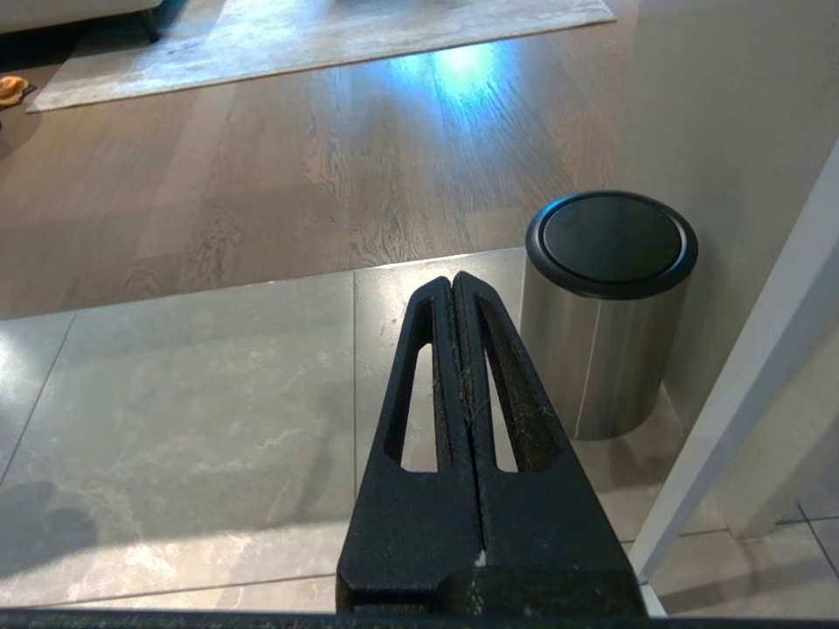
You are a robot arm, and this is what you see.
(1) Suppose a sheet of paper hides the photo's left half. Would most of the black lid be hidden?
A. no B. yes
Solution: A
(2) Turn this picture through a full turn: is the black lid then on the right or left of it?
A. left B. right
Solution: B
